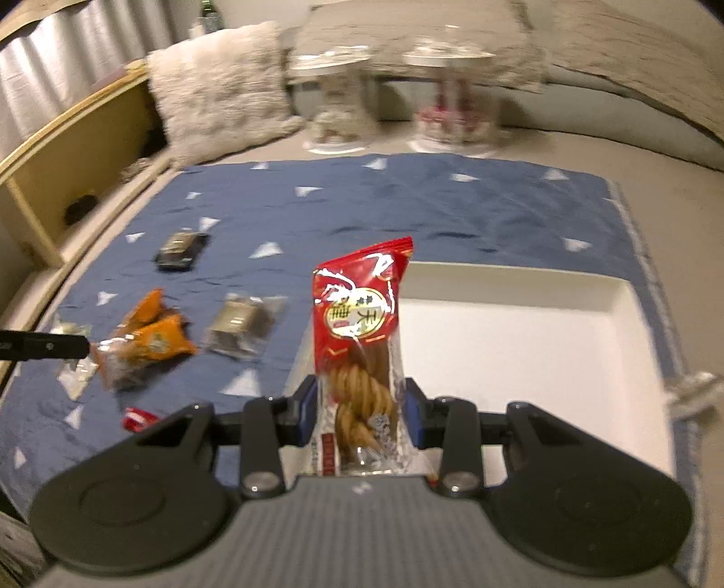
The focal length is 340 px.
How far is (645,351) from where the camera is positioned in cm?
23.3

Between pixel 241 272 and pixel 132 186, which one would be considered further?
pixel 132 186

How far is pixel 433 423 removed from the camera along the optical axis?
93mm

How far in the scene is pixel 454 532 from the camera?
0.044 m

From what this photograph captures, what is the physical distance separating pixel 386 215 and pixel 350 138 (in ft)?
1.136

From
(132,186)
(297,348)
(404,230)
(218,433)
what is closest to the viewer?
(218,433)

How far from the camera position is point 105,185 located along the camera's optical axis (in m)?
0.775

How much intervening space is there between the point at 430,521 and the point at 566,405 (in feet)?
0.941

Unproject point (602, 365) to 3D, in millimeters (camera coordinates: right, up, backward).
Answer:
(249, -59, -280)

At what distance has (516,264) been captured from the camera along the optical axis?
1.280ft

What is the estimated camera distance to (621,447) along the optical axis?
0.224 m

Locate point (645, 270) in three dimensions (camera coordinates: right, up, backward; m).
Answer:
(0.395, 0.053, -0.342)

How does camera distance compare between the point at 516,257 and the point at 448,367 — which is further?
the point at 516,257

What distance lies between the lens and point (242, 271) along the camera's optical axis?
0.464 metres

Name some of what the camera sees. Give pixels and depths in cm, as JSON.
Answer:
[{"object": "white box", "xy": [521, 326], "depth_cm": 32.9}, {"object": "red twisted-pastry packet", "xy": [360, 317], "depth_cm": 13.7}, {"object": "small red candy", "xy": [138, 416], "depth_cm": 30.1}]

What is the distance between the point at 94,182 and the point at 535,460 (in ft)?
3.827

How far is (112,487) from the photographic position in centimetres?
4.4

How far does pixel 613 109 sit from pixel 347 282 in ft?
3.063
